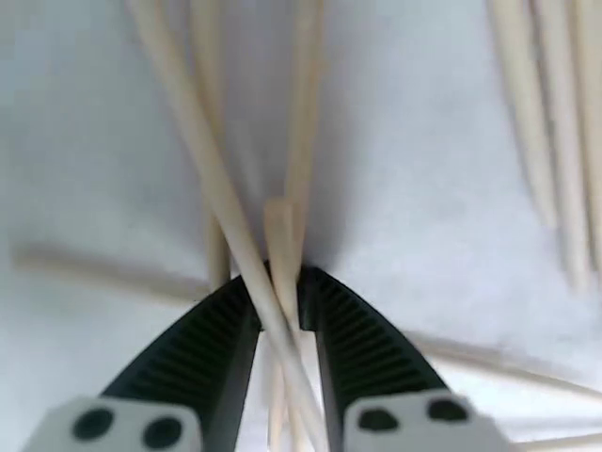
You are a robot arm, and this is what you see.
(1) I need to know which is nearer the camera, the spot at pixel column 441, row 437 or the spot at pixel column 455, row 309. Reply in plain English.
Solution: The spot at pixel column 441, row 437 is nearer.
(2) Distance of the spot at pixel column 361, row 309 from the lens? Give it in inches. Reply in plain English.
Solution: The camera is 4.2 inches from the spot at pixel column 361, row 309.
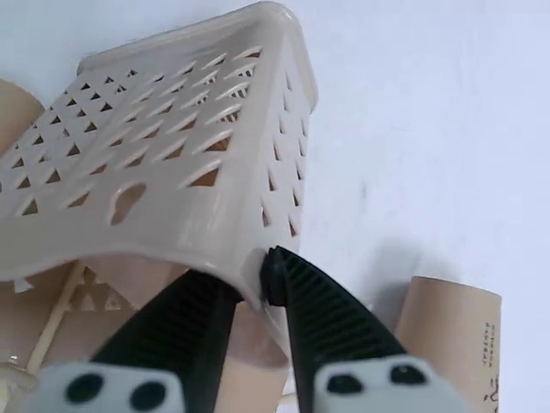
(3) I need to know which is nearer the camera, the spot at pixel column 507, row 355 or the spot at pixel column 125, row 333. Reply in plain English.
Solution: The spot at pixel column 125, row 333 is nearer.
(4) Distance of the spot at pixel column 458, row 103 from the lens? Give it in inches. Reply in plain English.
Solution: The camera is 11.5 inches from the spot at pixel column 458, row 103.
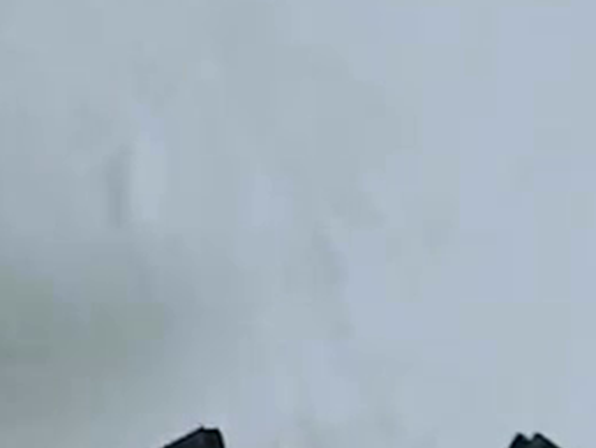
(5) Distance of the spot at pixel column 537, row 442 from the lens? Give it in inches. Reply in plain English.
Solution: The camera is 5.1 inches from the spot at pixel column 537, row 442.
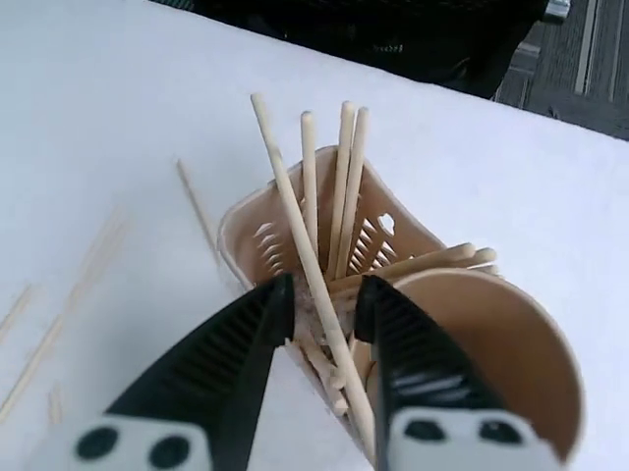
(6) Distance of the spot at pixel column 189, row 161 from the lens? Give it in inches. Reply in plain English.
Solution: The camera is 14.8 inches from the spot at pixel column 189, row 161.
